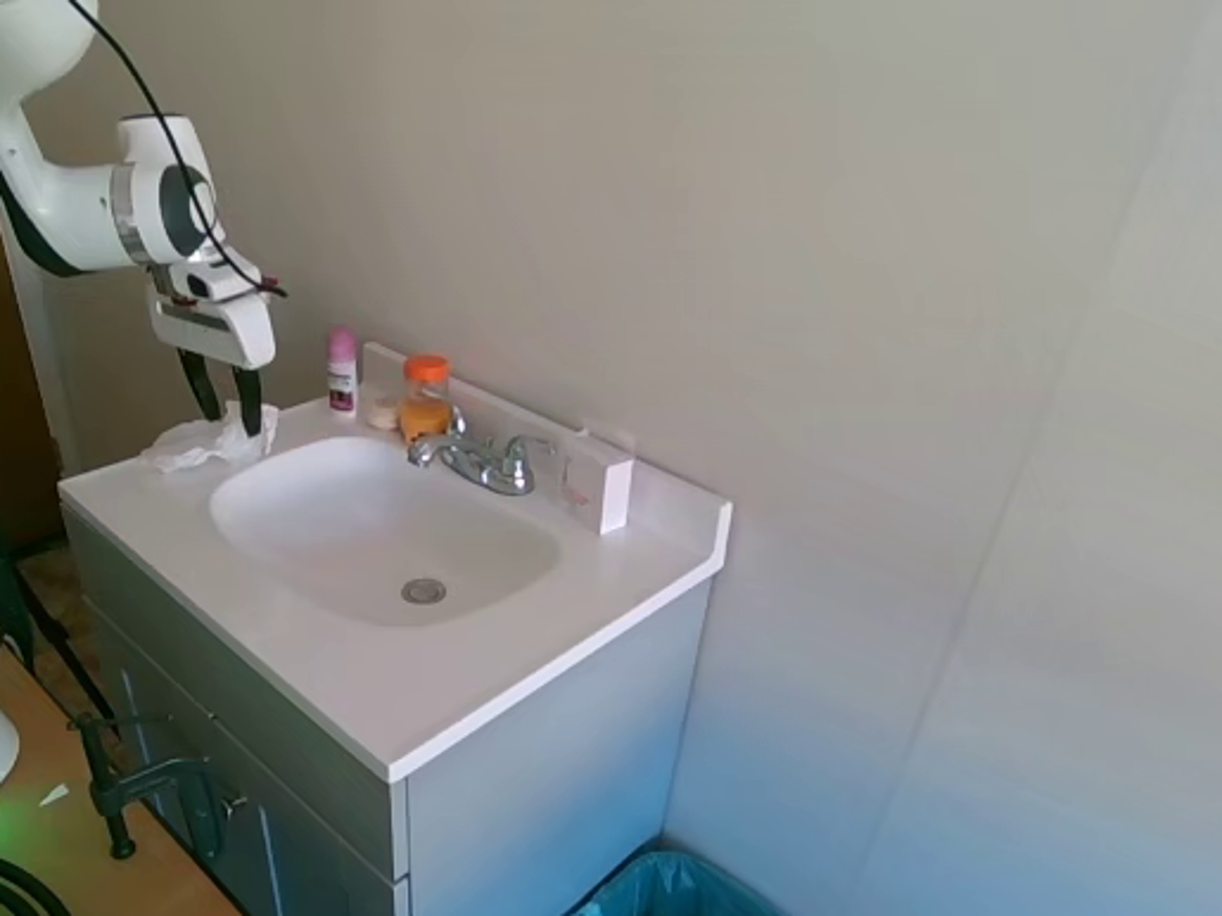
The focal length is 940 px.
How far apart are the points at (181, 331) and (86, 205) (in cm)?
21.8
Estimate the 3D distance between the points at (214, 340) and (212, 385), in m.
0.11
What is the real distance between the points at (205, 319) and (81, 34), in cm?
35.2
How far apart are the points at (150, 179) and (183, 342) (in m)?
0.24
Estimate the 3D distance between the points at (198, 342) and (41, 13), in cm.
41.7
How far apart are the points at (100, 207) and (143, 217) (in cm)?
4.1
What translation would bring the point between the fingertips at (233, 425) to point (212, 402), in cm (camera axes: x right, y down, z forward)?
-3.0, -3.1, 1.3
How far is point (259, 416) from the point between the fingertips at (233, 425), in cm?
5.6
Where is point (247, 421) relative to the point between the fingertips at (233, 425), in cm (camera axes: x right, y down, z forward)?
3.0, 0.2, -4.8
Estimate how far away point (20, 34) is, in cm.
69.4
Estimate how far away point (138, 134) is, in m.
0.92
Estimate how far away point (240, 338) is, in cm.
100.5
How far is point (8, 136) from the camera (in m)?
0.81
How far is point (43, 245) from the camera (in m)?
0.90
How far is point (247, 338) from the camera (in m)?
1.01
